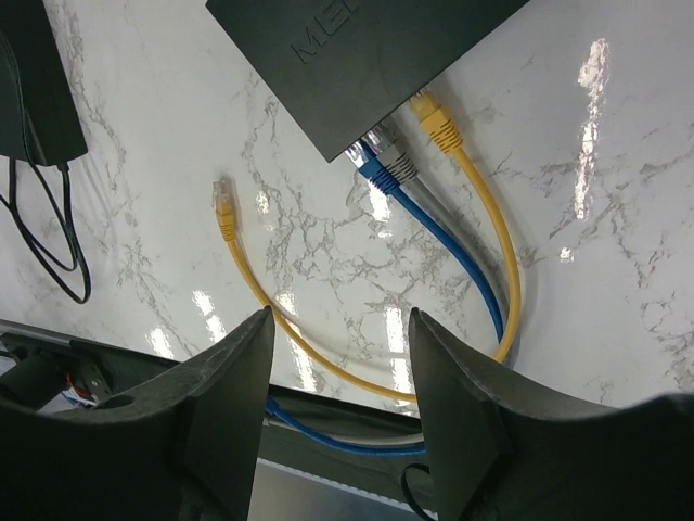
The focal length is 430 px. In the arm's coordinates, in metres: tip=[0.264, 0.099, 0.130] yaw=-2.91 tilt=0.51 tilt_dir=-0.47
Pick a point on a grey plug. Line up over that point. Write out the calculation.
Grey plug: at (396, 163)
Going straight down, the gripper lands at: (419, 201)
Offset right in the picture ≈ -0.013 m
Offset up in the picture ≈ 0.023 m
Picture right, in the arm's axes = (cos(yaw), sin(yaw)) = (cos(-2.91), sin(-2.91)) = (-0.973, -0.230)
Picture up, in the arm's axes = (-sin(yaw), cos(yaw)) = (0.230, -0.973)
Move = offset right × picture right + offset up × picture up = -0.013 × (-0.973, -0.230) + 0.023 × (0.230, -0.973) = (0.018, -0.019) m
Goal = tip + move = (0.264, 0.099) + (0.018, -0.019) = (0.282, 0.080) m
Distance to move = √(0.018² + (-0.019)²) = 0.026 m
Lined up to begin with (within 0.02 m)? 0.026 ≥ 0.02, so no
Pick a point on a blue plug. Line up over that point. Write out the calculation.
Blue plug: at (372, 174)
Going straight down, the gripper lands at: (419, 201)
Offset right in the picture ≈ -0.026 m
Offset up in the picture ≈ 0.015 m
Picture right, in the arm's axes = (cos(yaw), sin(yaw)) = (cos(-2.91), sin(-2.91)) = (-0.973, -0.230)
Picture up, in the arm's axes = (-sin(yaw), cos(yaw)) = (0.230, -0.973)
Move = offset right × picture right + offset up × picture up = -0.026 × (-0.973, -0.230) + 0.015 × (0.230, -0.973) = (0.029, -0.009) m
Goal = tip + move = (0.264, 0.099) + (0.029, -0.009) = (0.293, 0.090) m
Distance to move = √(0.029² + (-0.009)²) = 0.030 m
Lined up to begin with (within 0.02 m)? 0.030 ≥ 0.02, so no
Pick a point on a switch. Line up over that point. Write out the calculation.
Switch: at (369, 54)
Going straight down, the gripper lands at: (419, 201)
Offset right in the picture ≈ -0.025 m
Offset up in the picture ≈ 0.076 m
Picture right, in the arm's axes = (cos(yaw), sin(yaw)) = (cos(-2.91), sin(-2.91)) = (-0.973, -0.230)
Picture up, in the arm's axes = (-sin(yaw), cos(yaw)) = (0.230, -0.973)
Move = offset right × picture right + offset up × picture up = -0.025 × (-0.973, -0.230) + 0.076 × (0.230, -0.973) = (0.042, -0.068) m
Goal = tip + move = (0.264, 0.099) + (0.042, -0.068) = (0.306, 0.031) m
Distance to move = √(0.042² + (-0.068)²) = 0.080 m
Lined up to begin with (within 0.02 m)? 0.080 ≥ 0.02, so no
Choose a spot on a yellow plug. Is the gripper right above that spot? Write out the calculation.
Yellow plug: at (436, 117)
Going straight down, the gripper lands at: (419, 201)
Offset right in the picture ≈ 0.006 m
Offset up in the picture ≈ 0.048 m
Picture right, in the arm's axes = (cos(yaw), sin(yaw)) = (cos(-2.91), sin(-2.91)) = (-0.973, -0.230)
Picture up, in the arm's axes = (-sin(yaw), cos(yaw)) = (0.230, -0.973)
Move = offset right × picture right + offset up × picture up = 0.006 × (-0.973, -0.230) + 0.048 × (0.230, -0.973) = (0.005, -0.048) m
Goal = tip + move = (0.264, 0.099) + (0.005, -0.048) = (0.269, 0.051) m
Distance to move = √(0.005² + (-0.048)²) = 0.048 m
Lined up (within 0.02 m)? 0.048 ≥ 0.02, so no
